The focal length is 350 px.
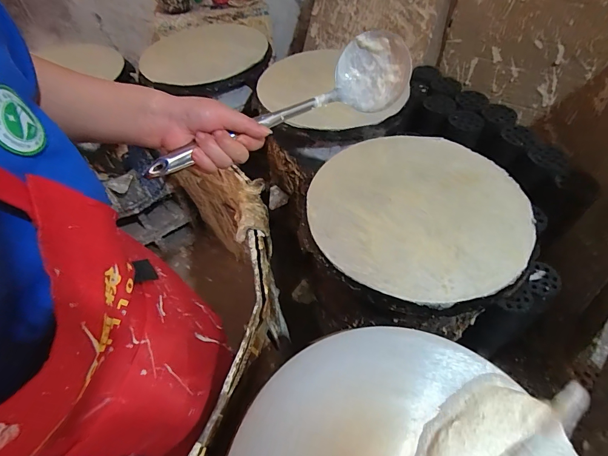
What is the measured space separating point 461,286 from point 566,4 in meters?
1.197

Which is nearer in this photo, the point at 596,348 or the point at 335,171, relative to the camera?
the point at 335,171

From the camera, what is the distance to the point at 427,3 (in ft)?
4.288

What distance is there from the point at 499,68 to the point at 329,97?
49.61 inches

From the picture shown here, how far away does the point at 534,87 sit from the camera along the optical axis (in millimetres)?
1360

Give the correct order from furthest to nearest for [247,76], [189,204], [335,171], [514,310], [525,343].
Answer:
[189,204], [525,343], [247,76], [514,310], [335,171]

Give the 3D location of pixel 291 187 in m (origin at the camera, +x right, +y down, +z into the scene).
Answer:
(-0.035, -0.117, 1.006)

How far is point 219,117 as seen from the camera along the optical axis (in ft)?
1.223

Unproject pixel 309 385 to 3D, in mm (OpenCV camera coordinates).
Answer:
(7, 196, 438)

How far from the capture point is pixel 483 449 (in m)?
0.369

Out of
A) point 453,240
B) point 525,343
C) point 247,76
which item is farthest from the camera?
point 525,343

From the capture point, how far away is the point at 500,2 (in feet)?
4.060

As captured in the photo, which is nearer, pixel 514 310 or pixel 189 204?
pixel 514 310

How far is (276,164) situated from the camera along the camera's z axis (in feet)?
3.235

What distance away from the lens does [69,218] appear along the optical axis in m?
0.277

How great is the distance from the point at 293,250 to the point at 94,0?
162.7 cm

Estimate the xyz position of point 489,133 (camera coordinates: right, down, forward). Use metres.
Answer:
(0.527, -0.270, 0.997)

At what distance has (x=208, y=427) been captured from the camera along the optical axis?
1.663ft

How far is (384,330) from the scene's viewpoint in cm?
48.4

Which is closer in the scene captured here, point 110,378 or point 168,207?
point 110,378

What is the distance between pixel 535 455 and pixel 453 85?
3.605 feet

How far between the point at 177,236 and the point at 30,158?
1.499 m

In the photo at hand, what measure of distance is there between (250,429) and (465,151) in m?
0.631
